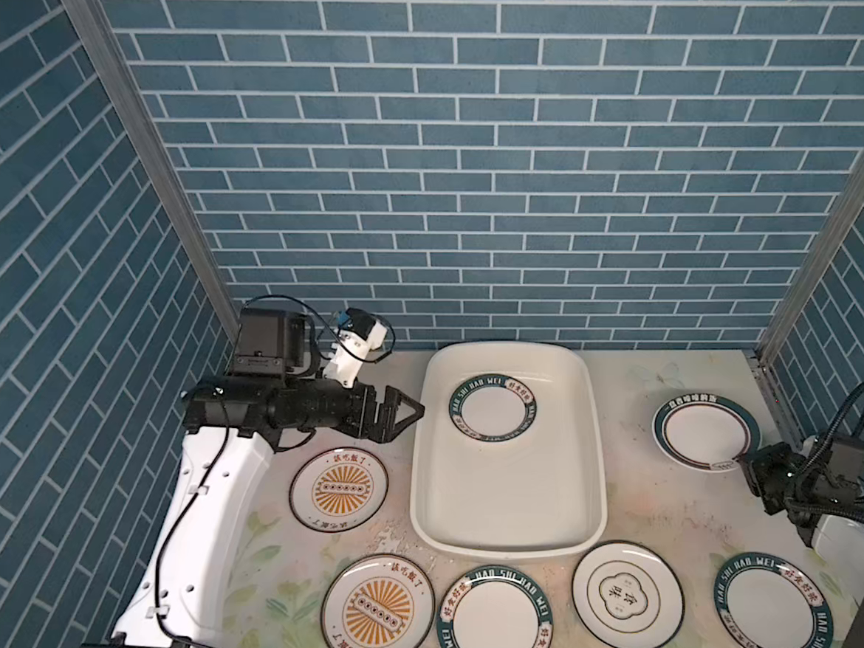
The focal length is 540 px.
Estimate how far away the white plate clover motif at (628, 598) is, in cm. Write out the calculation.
Physical size: about 18.4 cm
Edges: (571, 598), (684, 598)
Apparent size = 684 - 571 = 113 px
Depth = focal length * physical size / apparent size = 540 * 18.4 / 113 = 87.9 cm
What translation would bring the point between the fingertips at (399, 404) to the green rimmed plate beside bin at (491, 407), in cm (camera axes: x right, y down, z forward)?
12.7, 0.9, 39.0
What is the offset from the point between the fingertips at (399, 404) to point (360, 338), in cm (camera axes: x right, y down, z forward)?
-3.1, -7.8, -9.0
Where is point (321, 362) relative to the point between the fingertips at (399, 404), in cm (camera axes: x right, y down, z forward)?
-7.6, -4.9, -9.2
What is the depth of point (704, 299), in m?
1.16
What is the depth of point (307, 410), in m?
0.60
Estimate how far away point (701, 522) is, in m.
0.97
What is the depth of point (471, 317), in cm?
119.9
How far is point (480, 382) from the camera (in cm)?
116.1
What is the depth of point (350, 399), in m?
0.64
